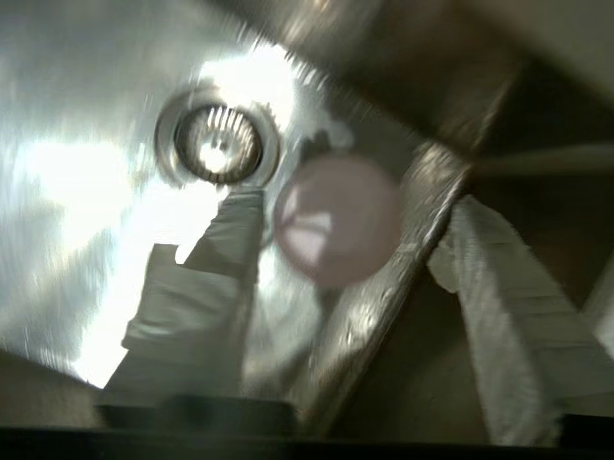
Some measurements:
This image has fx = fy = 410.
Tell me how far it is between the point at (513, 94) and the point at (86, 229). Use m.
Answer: Best guess: 0.380 meters.
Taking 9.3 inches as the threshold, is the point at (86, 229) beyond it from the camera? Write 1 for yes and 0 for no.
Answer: 1
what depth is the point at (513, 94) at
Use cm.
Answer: Its depth is about 26.8 centimeters.
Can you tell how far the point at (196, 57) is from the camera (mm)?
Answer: Roughly 388 millimeters from the viewpoint.
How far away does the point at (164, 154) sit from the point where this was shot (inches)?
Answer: The depth is 15.6 inches.
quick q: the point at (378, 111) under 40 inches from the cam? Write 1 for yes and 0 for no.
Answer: 1
